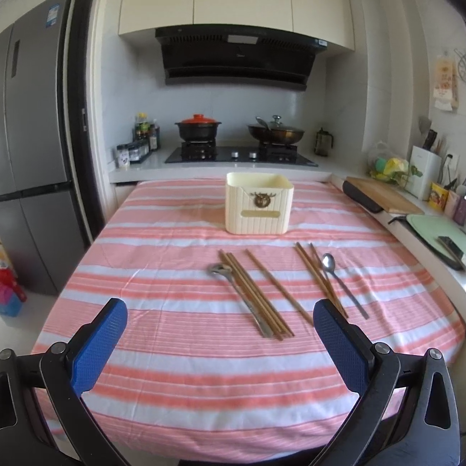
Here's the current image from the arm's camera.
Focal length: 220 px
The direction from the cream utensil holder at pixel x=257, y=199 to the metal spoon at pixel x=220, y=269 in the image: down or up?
Down
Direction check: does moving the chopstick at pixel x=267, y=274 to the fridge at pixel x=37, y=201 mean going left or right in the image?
Left
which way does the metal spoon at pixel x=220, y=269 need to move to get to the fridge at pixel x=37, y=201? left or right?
Left
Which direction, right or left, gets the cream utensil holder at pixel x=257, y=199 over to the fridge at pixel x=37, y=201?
Left
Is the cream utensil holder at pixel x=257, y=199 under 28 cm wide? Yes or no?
Yes
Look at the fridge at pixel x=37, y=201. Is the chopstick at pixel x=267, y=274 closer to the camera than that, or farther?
Closer
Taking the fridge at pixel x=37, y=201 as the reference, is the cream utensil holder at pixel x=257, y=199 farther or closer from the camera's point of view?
Closer
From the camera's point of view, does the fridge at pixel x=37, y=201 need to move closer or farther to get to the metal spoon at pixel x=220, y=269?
Closer
